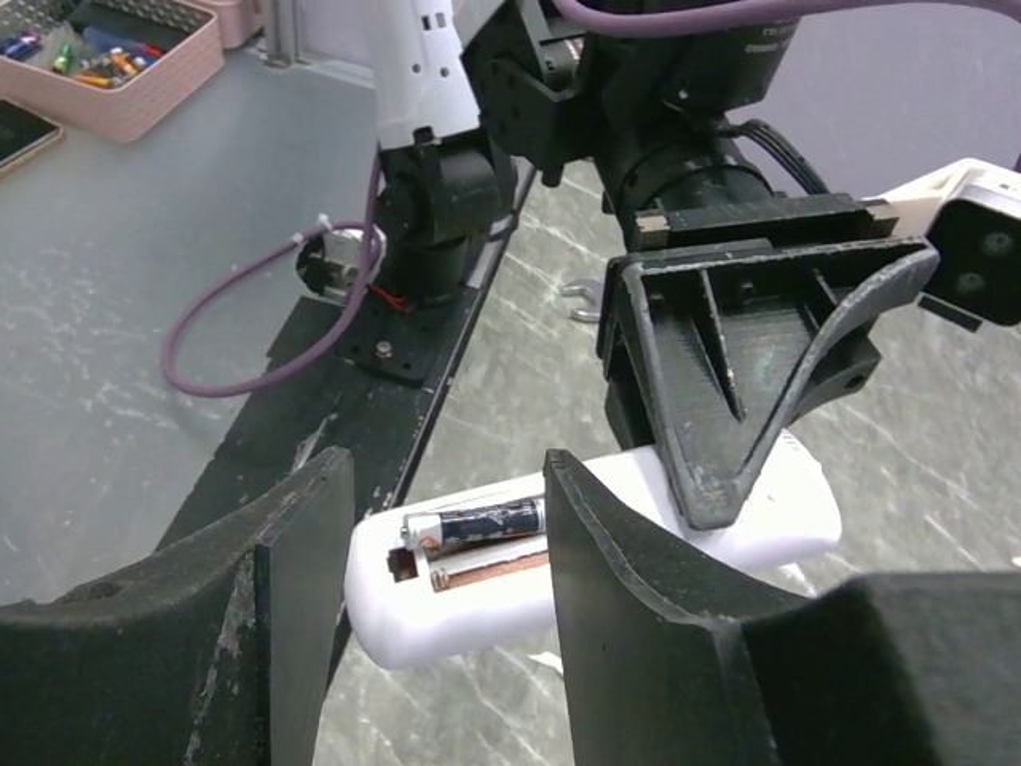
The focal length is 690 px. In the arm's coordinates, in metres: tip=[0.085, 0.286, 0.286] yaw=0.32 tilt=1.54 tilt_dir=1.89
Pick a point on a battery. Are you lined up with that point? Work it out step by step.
Battery: pixel (508, 519)
Spot straight below the gripper: (421, 561)
Gap right in the picture ≈ 0.023 m
Gap up in the picture ≈ 0.011 m
Picture right, in the arm's axes = (cos(yaw), sin(yaw)) = (cos(0.32), sin(0.32)) = (0.949, 0.315)
Picture up, in the arm's axes = (-sin(yaw), cos(yaw)) = (-0.315, 0.949)
Move = gap right × picture right + gap up × picture up = 0.023 × (0.949, 0.315) + 0.011 × (-0.315, 0.949) = (0.018, 0.018) m
New position = tip + move = (0.085, 0.286) + (0.018, 0.018) = (0.103, 0.304) m
Distance to move = √(0.018² + 0.018²) = 0.025 m
Lined up (within 0.02 m)? 0.025 ≥ 0.02, so no
